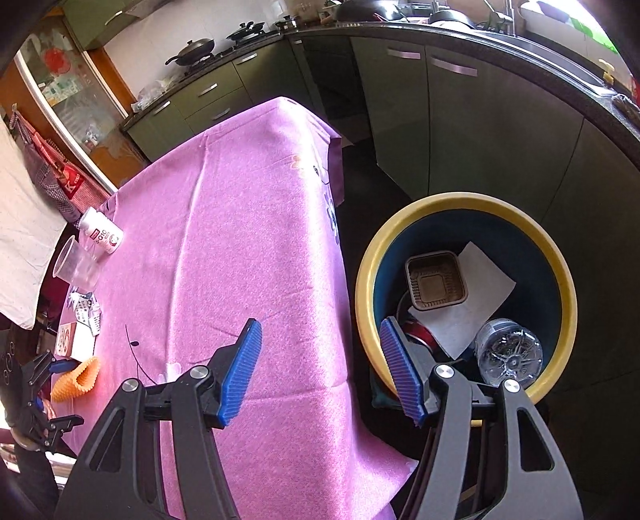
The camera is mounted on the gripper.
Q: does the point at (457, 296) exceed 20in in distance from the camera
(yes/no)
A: no
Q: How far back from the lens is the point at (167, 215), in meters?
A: Around 0.295m.
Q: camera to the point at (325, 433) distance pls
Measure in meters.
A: About 0.123m.
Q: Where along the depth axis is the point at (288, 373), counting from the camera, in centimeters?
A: About 14.9cm.
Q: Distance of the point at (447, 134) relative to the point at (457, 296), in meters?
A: roughly 0.494m
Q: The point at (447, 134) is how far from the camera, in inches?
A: Roughly 20.6in.
